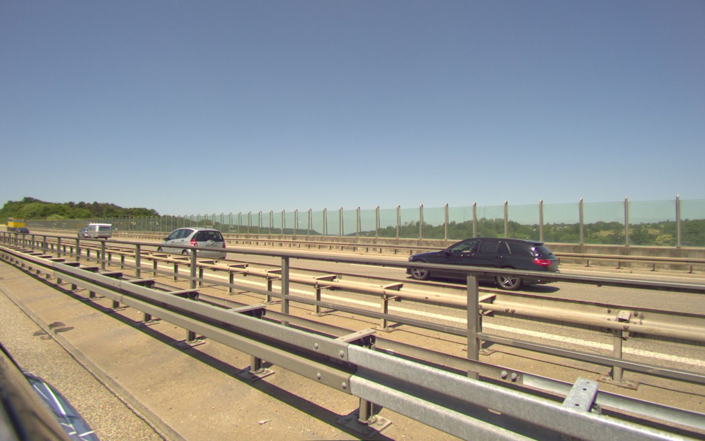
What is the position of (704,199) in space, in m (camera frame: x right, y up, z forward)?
(16.43, 0.88, 16.86)

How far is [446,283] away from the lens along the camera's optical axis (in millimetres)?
11539

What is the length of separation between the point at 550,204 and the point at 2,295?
23346 mm

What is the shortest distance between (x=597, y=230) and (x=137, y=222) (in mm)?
66266

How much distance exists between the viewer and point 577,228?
2019cm

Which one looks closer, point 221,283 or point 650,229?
point 221,283

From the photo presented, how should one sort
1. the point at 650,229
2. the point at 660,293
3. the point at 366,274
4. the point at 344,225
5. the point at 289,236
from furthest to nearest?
1. the point at 289,236
2. the point at 344,225
3. the point at 650,229
4. the point at 366,274
5. the point at 660,293

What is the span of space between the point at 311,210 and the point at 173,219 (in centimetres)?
2992

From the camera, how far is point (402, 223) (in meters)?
27.7

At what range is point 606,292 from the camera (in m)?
8.67

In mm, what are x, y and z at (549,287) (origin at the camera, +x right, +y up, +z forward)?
(5301, -1732, 9578)

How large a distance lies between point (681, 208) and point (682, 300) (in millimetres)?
13067

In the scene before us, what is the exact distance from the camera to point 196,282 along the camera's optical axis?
31.4 ft

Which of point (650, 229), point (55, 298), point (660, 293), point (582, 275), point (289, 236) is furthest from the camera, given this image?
point (289, 236)

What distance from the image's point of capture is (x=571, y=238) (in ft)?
67.4

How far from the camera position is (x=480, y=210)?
2383cm

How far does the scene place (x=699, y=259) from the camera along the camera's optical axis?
7911 mm

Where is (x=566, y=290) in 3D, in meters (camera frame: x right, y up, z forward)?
(6.06, -1.92, 10.11)

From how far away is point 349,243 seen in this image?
30.8 metres

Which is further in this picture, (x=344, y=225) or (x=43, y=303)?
(x=344, y=225)

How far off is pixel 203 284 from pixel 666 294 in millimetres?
11086

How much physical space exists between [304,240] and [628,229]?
24380 mm

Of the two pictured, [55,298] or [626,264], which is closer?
[55,298]
